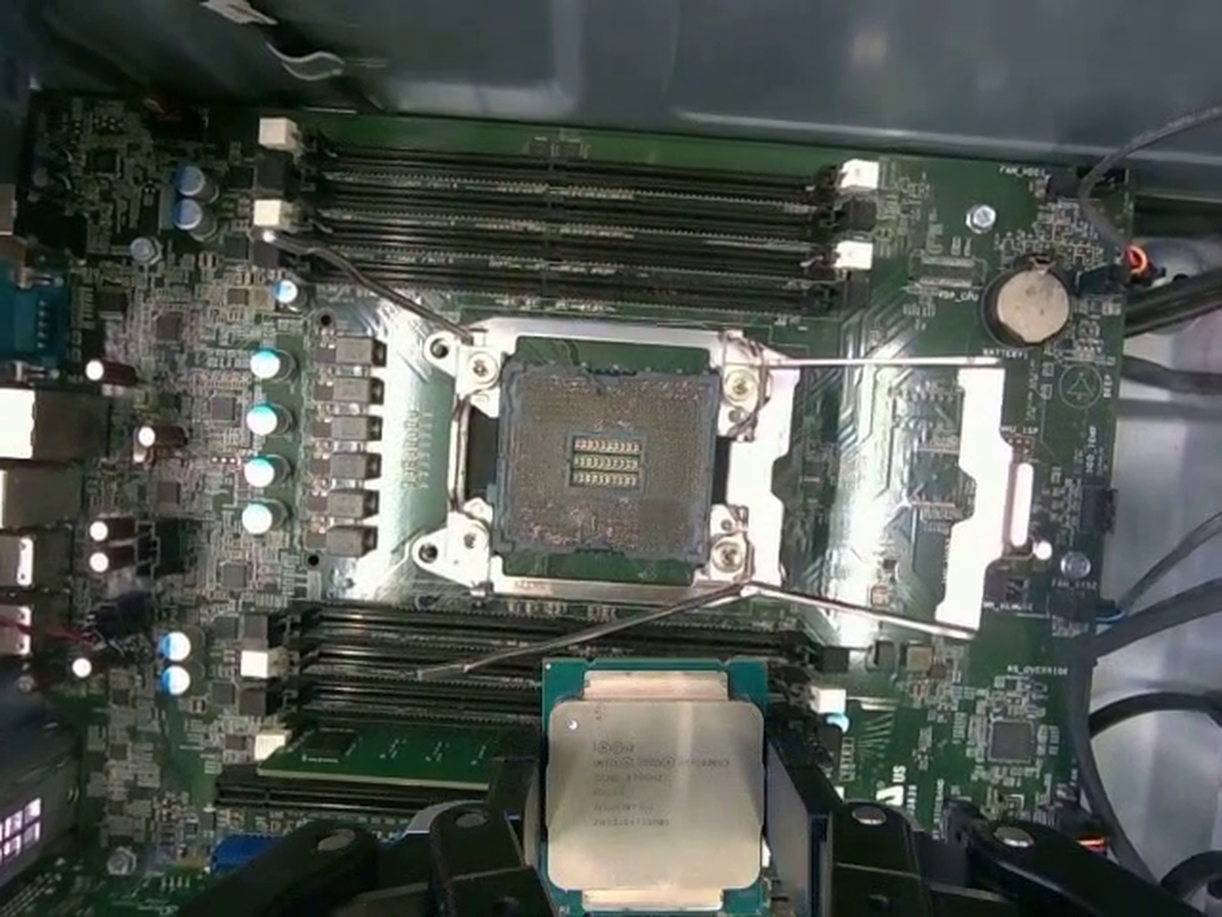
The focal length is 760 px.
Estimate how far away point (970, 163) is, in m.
0.209
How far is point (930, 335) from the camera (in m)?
0.210
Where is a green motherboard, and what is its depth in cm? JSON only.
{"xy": [174, 308], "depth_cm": 20.7}
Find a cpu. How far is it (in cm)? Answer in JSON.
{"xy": [653, 767], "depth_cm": 14.4}
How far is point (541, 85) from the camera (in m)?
0.189
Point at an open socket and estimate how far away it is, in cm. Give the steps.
Location: (608, 469)
Edge pixels: (451, 453), (771, 471)
Apparent size = √((771 − 451)² + (471 − 453)²) = 321 px
Actual size ≈ 8.7 cm
Distance = focal length × actual size / apparent size = 760 × 8.7 / 321 = 20.6 cm
